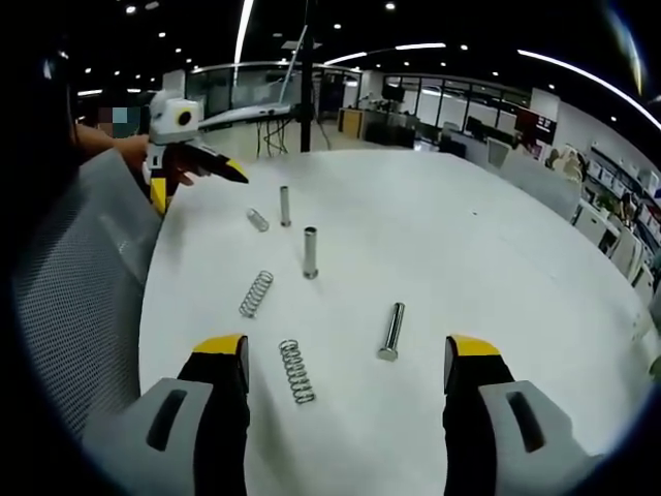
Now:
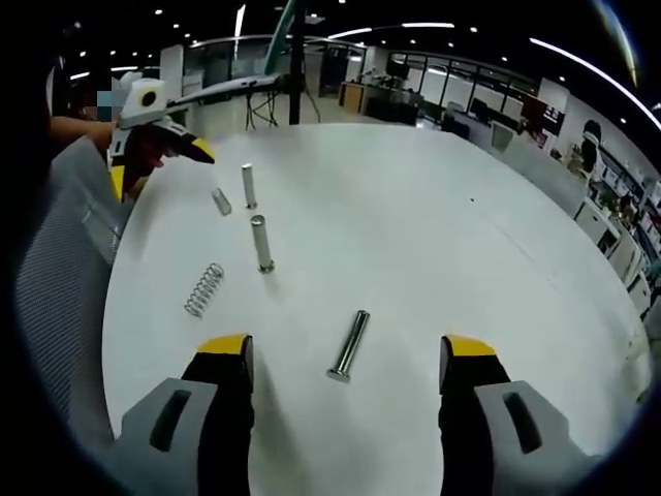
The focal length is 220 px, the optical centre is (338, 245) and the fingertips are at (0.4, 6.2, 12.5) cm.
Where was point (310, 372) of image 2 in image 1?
[360, 355]
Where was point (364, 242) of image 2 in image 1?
[388, 252]
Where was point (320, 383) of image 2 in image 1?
[370, 363]
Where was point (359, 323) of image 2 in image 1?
[398, 312]
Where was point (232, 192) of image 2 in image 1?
[264, 212]
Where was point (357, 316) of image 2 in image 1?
[395, 307]
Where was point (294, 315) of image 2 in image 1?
[337, 312]
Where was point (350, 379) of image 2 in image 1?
[397, 357]
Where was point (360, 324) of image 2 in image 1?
[398, 312]
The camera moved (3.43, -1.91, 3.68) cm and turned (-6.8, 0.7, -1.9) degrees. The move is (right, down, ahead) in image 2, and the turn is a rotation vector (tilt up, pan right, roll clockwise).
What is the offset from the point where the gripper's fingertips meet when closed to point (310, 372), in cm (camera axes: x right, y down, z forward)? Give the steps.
In image 1: (360, 355)
Lens distortion: too large to triangulate
Depth by eye ≈ 13.7 cm
Right of the camera ≈ -2.0 cm
Down from the camera ≈ 9.0 cm
From the fingertips = (right, down, depth) - fingertips = (-2.0, 9.0, 13.7) - (0.4, 6.2, 12.5) = (-2.4, 2.8, 1.2) cm
Between the fingers? no
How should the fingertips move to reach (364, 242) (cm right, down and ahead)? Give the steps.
In image 1: (388, 252)
Lens distortion: too large to triangulate
Depth by eye ≈ 24.1 cm
Right of the camera = (x - centre x) · depth / focal length = (364 - 338) · 24.1 / 220 = 2.8 cm
Down from the camera = (y - centre y) · depth / focal length = (242 - 245) · 24.1 / 220 = -0.3 cm
From the fingertips = (right, down, depth) - fingertips = (2.8, -0.3, 24.1) - (0.4, 6.2, 12.5) = (2.4, -6.5, 11.6) cm
Between the fingers? no
